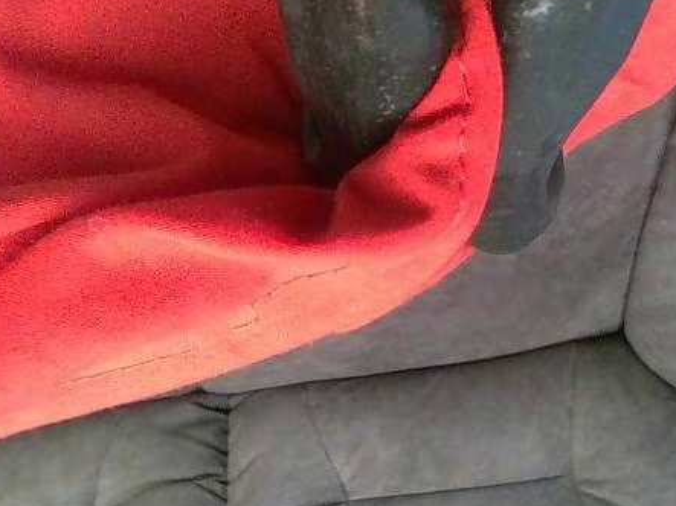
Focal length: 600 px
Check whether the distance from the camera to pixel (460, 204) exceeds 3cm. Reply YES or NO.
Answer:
YES
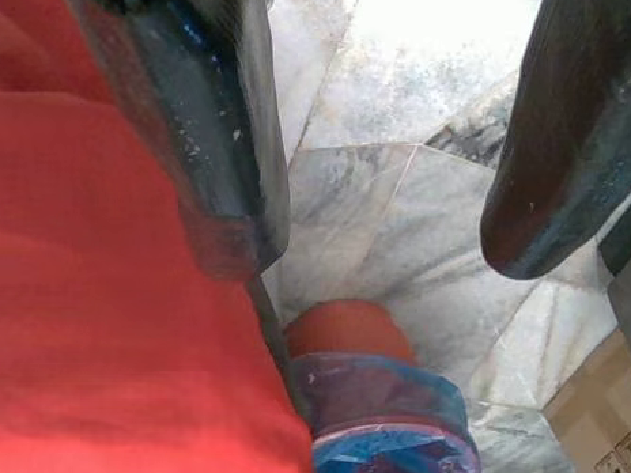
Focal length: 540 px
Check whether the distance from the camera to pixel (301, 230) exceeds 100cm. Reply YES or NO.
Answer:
NO
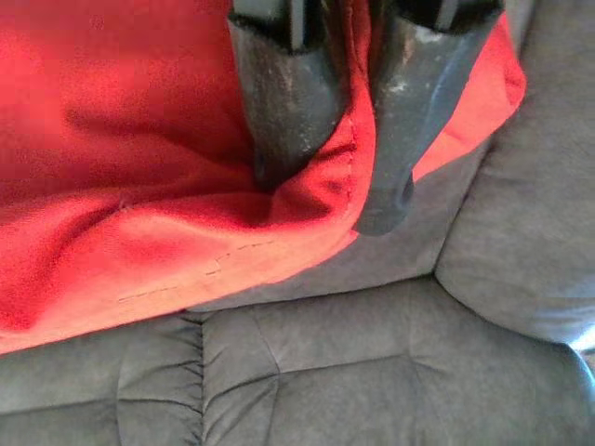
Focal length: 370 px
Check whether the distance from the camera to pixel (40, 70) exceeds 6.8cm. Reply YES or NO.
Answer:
YES
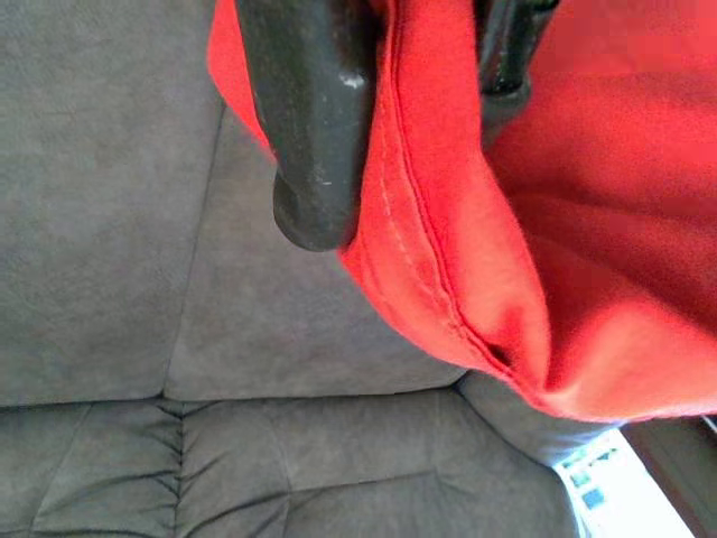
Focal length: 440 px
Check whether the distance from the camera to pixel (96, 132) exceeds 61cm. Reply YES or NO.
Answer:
NO
